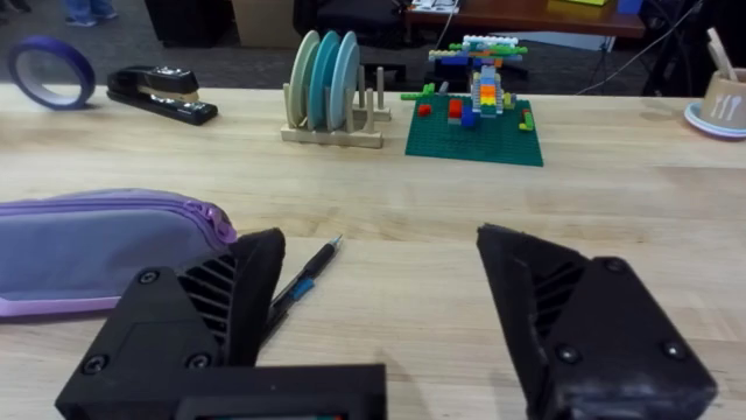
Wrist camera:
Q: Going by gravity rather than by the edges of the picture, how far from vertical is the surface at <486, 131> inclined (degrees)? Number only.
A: 89
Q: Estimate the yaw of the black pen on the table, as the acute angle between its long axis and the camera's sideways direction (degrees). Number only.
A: 59
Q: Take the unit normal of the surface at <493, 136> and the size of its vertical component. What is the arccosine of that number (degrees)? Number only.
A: 1
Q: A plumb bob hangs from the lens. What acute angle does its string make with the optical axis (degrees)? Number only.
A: 49
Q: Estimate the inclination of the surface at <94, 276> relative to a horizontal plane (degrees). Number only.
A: 83
